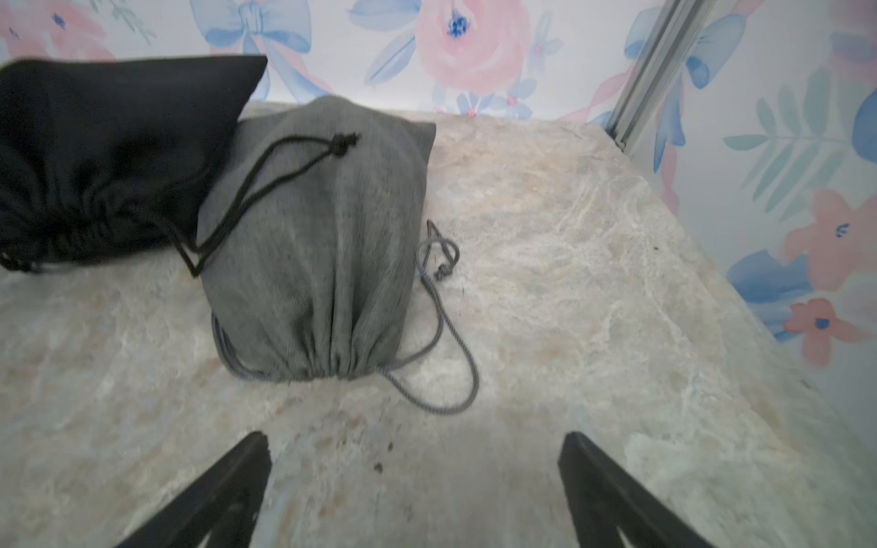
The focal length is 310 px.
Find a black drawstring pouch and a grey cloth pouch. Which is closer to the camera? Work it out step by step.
Black drawstring pouch: at (117, 134), depth ≈ 18.5 cm
Grey cloth pouch: at (309, 269), depth ≈ 15.9 cm
Compare the depths: 15.9 < 18.5
Answer: grey cloth pouch
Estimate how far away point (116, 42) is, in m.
0.362
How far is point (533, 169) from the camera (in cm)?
37.1
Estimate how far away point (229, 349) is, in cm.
18.9
